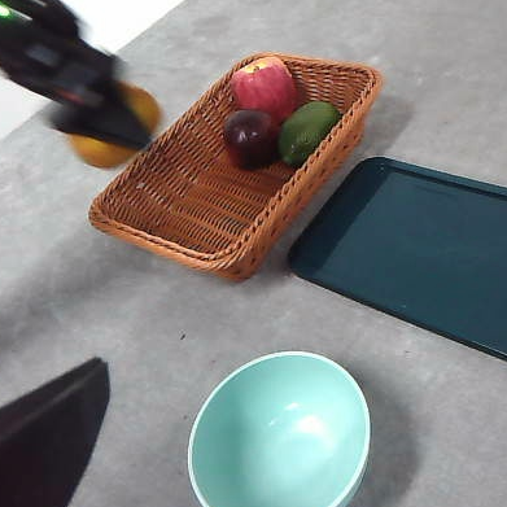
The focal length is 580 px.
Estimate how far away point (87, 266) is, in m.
0.61
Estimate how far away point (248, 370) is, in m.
0.42
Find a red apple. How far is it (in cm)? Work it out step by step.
Position in the image: (262, 83)
Edge pixels: (238, 106), (292, 79)
Size in pixels = sqrt((292 - 238)^2 + (106 - 79)^2) = 60 px
True size ≈ 6.5 cm
Depth = focal length * true size / size in pixels = 580 * 6.5 / 60 = 62.8 cm
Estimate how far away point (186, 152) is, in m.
0.63
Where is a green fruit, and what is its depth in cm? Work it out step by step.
Position in the image: (305, 129)
Edge pixels: (280, 155), (331, 105)
Size in pixels = sqrt((331 - 280)^2 + (155 - 105)^2) = 71 px
True size ≈ 7.3 cm
Depth = focal length * true size / size in pixels = 580 * 7.3 / 71 = 59.6 cm
